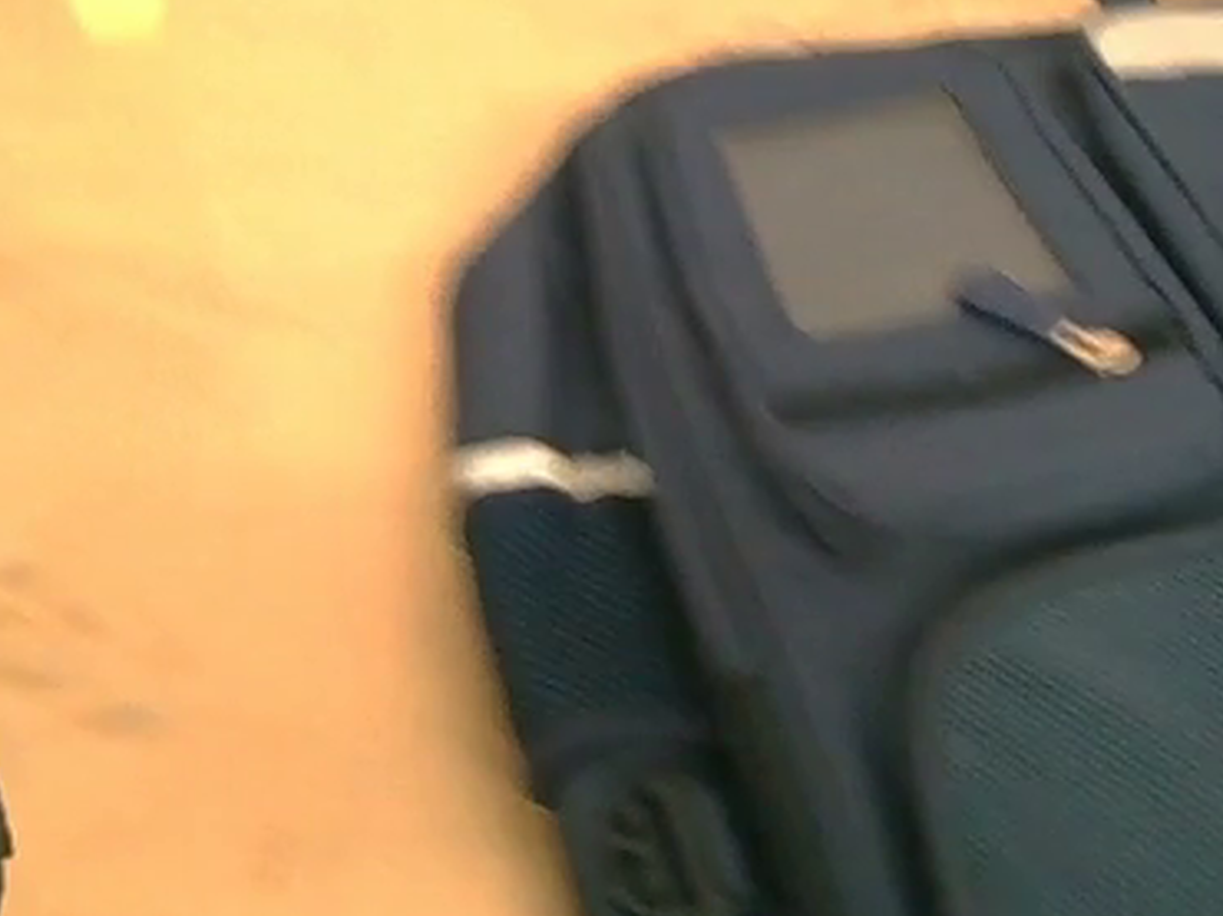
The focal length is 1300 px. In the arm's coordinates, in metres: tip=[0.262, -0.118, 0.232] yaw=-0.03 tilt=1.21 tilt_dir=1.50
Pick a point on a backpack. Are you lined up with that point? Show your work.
Backpack: pixel (1148, 600)
Going straight down, the gripper lands: below the picture
Offset right in the picture ≈ 0.121 m
Offset up in the picture ≈ 0.101 m
Picture right, in the arm's axes = (cos(yaw), sin(yaw)) = (cos(-0.03), sin(-0.03)) = (1.000, -0.030)
Picture up, in the arm's axes = (-sin(yaw), cos(yaw)) = (0.030, 1.000)
Move = offset right × picture right + offset up × picture up = 0.121 × (1.000, -0.030) + 0.101 × (0.030, 1.000) = (0.124, 0.097) m
Goal = tip + move = (0.262, -0.118) + (0.124, 0.097) = (0.386, -0.021) m
Distance to move = √(0.124² + 0.097²) = 0.157 m
Lined up (within 0.02 m)? 0.157 ≥ 0.02, so no
